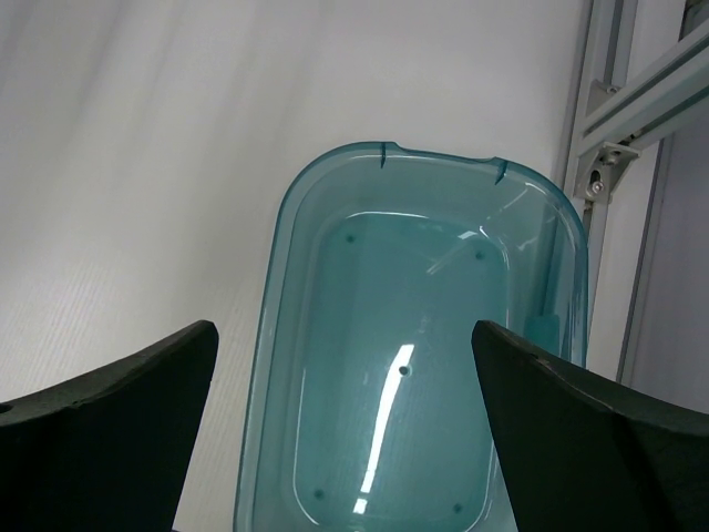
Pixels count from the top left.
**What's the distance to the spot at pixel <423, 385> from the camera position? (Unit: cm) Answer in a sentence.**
The range from the camera to the spot at pixel <423, 385> is 40.6 centimetres.

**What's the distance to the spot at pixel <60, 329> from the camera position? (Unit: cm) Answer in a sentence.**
The range from the camera to the spot at pixel <60, 329> is 39.0 centimetres.

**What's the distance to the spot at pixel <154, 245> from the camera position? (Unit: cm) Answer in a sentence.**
The range from the camera to the spot at pixel <154, 245> is 40.6 centimetres.

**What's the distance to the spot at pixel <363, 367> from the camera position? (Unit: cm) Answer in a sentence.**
The range from the camera to the spot at pixel <363, 367> is 40.3 centimetres.

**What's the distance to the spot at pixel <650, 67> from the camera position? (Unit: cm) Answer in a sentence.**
The range from the camera to the spot at pixel <650, 67> is 32.1 centimetres.

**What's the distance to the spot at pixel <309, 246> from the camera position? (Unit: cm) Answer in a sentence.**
The range from the camera to the spot at pixel <309, 246> is 39.5 centimetres.

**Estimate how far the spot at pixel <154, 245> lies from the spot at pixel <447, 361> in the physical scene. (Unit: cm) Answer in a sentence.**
As the crow flies, the spot at pixel <447, 361> to the spot at pixel <154, 245> is 29.6 centimetres.

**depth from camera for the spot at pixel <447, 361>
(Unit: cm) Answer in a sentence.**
In this image, the depth of the spot at pixel <447, 361> is roughly 41.0 centimetres.

